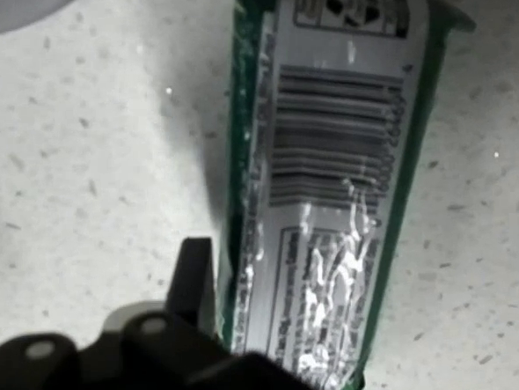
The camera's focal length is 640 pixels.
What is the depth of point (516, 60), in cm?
14.9
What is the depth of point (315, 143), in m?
0.14
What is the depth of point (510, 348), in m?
0.19
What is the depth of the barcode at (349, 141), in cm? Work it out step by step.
Physical size ≈ 2.6 cm
Edge pixels: (274, 135), (397, 145)
Apparent size = √((397 − 274)² + (145 − 135)²) = 123 px
Distance = focal length × physical size ÷ apparent size = 640 × 2.6 ÷ 123 = 13.5 cm
